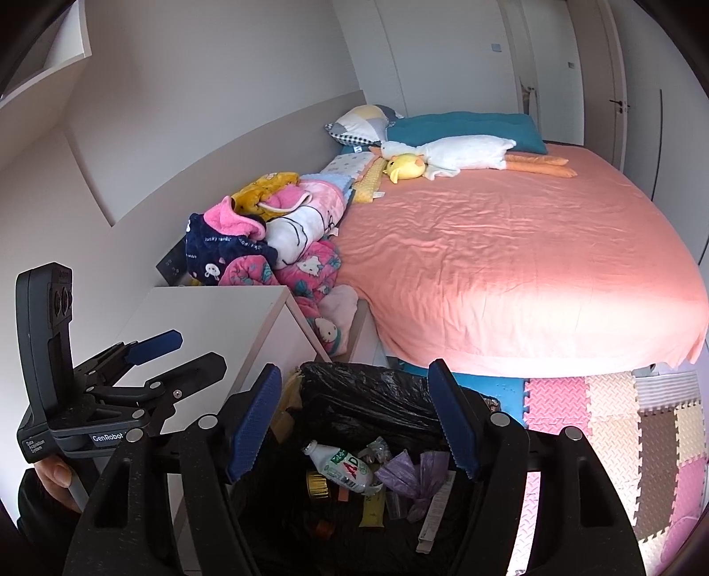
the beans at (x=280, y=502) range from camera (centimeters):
no beans in view
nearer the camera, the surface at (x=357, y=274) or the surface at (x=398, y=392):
surface at (x=398, y=392)
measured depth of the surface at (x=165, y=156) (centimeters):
59
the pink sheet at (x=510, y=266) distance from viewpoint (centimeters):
71
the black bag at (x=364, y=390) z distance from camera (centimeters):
40
